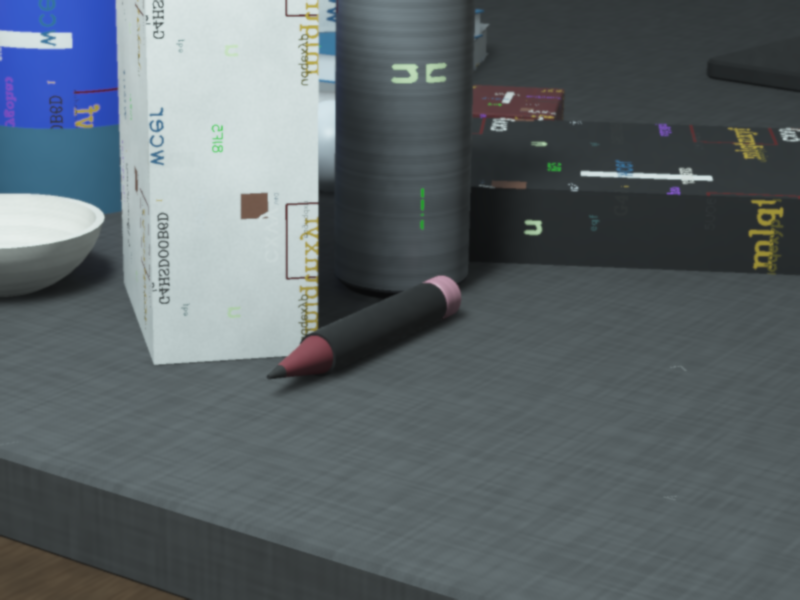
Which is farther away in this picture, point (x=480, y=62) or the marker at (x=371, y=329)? Point (x=480, y=62)
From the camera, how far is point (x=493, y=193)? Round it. 31 inches
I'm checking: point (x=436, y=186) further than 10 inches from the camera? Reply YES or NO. YES
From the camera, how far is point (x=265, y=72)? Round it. 25 inches
